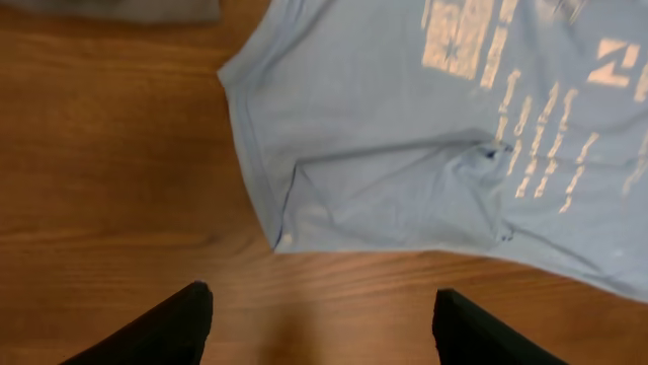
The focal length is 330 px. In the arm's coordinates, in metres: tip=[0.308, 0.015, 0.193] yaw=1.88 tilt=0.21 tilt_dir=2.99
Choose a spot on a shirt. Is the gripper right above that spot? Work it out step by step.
Shirt: at (405, 133)
Where the gripper would land: (302, 159)
Offset right in the picture ~ 0.091 m
Offset up in the picture ~ 0.023 m
Picture right, in the arm's axes = (cos(yaw), sin(yaw)) = (cos(1.88), sin(1.88)) = (-0.304, 0.953)
Picture up, in the arm's axes = (-sin(yaw), cos(yaw)) = (-0.953, -0.304)
Move = offset right * picture right + offset up * picture up = 0.091 * (-0.304, 0.953) + 0.023 * (-0.953, -0.304) = (-0.050, 0.080) m
Goal = tip + move = (0.308, 0.015) + (-0.050, 0.080) = (0.258, 0.095) m
Length of the move = sqrt((-0.050)**2 + 0.080**2) = 0.094 m
Lined up (within 0.02 m)? 0.094 >= 0.02, so no
